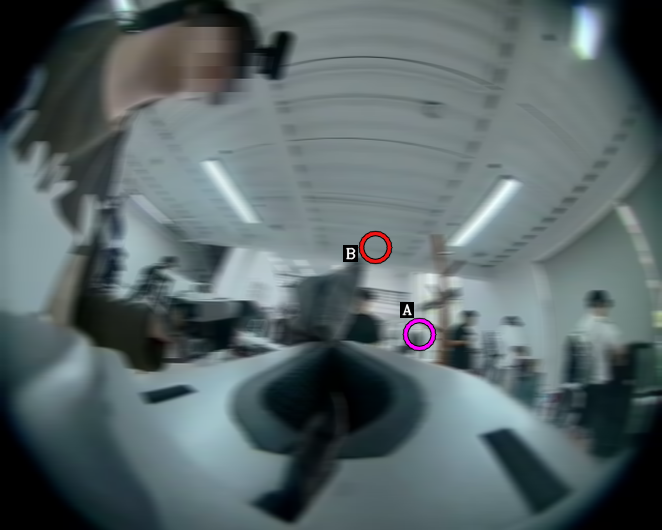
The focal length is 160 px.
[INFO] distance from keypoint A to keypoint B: 16.9ft.
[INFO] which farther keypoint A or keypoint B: Keypoint A.
